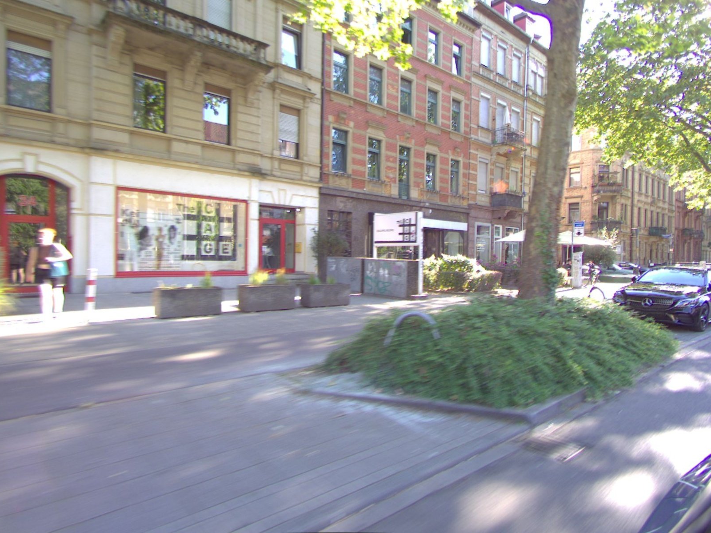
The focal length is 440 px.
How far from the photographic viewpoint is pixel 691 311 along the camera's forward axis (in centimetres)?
992

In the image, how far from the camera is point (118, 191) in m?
14.6

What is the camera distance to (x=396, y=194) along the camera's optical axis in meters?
22.8

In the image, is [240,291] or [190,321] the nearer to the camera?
[190,321]

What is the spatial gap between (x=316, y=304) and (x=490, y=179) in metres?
20.4

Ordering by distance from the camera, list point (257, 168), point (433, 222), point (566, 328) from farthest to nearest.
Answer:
1. point (433, 222)
2. point (257, 168)
3. point (566, 328)

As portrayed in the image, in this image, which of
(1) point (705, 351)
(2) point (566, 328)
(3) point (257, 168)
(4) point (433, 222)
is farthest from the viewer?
(4) point (433, 222)

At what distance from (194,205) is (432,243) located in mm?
13751

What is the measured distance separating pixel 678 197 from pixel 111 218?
2646 inches

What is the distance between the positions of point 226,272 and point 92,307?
248 inches

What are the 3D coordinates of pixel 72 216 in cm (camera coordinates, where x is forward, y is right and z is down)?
(1312, -865, -148)

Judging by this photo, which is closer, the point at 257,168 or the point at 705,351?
the point at 705,351

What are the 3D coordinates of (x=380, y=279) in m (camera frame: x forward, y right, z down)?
(15.46, 0.85, 0.43)

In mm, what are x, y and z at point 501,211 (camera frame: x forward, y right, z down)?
(28458, 9313, -3406)

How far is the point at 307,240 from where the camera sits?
62.6 feet

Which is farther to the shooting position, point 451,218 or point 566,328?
point 451,218

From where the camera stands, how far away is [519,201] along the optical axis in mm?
29056

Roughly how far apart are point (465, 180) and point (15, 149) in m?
22.1

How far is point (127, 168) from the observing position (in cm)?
1390

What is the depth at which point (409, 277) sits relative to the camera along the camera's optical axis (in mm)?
14618

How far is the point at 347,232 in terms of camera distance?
21.0 m

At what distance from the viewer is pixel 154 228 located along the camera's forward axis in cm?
1502

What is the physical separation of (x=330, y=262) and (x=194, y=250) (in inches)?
205
